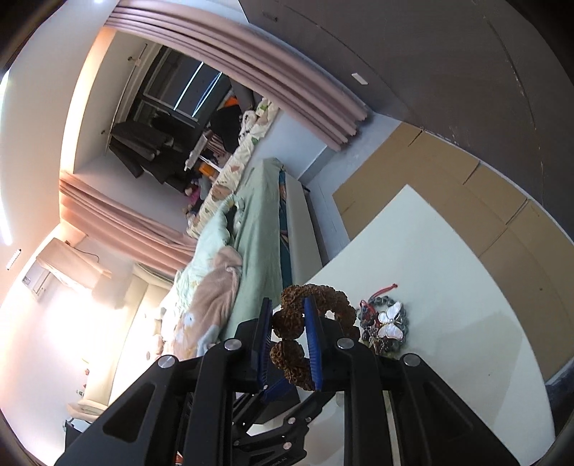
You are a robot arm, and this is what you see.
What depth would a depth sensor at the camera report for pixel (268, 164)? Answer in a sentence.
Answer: Looking through the camera, pixel (268, 164) is about 151.8 centimeters away.
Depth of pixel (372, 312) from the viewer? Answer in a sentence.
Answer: The camera sees pixel (372, 312) at a depth of 23.1 centimeters.
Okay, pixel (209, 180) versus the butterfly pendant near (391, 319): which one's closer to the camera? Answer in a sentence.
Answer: Of pixel (209, 180) and the butterfly pendant near (391, 319), the shallower in depth is the butterfly pendant near (391, 319).
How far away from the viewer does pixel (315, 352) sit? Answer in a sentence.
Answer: The image puts pixel (315, 352) at a depth of 7.8 centimeters.
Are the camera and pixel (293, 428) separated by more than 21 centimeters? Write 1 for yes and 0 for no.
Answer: 0
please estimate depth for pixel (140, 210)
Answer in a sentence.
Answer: Looking through the camera, pixel (140, 210) is about 198.2 centimeters away.
